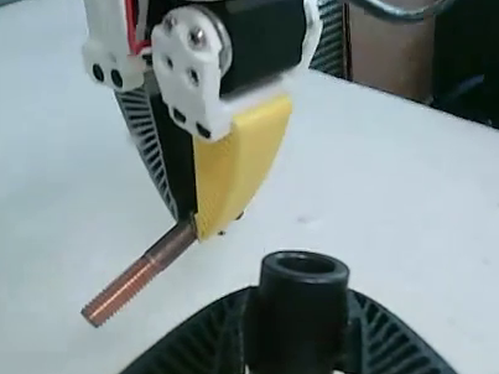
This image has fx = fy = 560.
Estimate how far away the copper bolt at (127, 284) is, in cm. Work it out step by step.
Real size ≈ 5.0 cm
Edges: (88, 320), (192, 226)
Apparent size = √((192 - 88)² + (320 - 226)²) = 140 px
Distance = focal length · real size / apparent size = 560 · 5.0 / 140 = 20.0 cm
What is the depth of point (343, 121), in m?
0.463
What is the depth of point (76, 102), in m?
0.481
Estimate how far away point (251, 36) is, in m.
0.158
